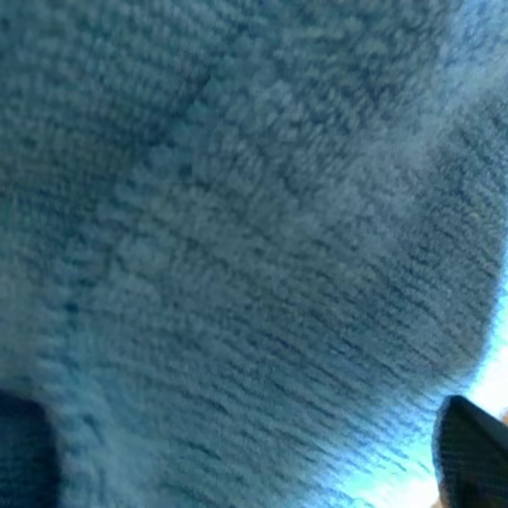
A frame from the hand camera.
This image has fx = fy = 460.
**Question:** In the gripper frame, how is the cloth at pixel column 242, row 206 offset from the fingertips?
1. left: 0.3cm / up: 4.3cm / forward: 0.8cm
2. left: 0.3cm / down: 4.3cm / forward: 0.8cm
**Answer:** 1. left: 0.3cm / up: 4.3cm / forward: 0.8cm

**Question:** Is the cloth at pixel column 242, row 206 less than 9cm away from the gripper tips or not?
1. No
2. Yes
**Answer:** 2. Yes

